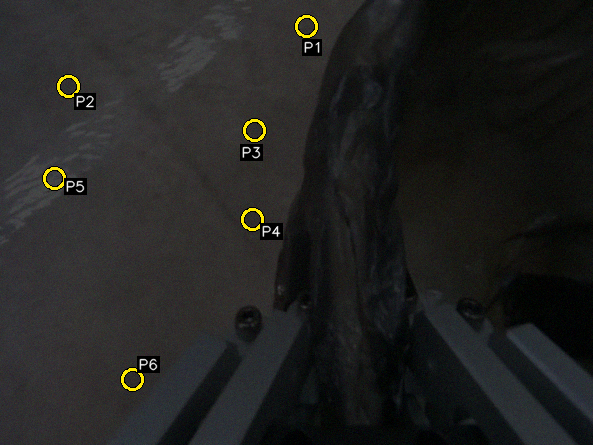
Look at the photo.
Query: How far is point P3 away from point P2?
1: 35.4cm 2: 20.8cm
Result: 2: 20.8cm
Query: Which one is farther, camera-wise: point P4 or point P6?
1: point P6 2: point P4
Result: 2: point P4
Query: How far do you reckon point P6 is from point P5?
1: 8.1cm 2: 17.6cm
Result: 2: 17.6cm
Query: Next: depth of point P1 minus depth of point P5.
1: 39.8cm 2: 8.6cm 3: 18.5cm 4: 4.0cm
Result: 2: 8.6cm
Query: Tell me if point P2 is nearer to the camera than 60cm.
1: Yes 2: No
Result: 1: Yes
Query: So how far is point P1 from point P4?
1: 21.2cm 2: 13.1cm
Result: 1: 21.2cm
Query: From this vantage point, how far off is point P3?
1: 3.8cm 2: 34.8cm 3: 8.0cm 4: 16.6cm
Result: 2: 34.8cm
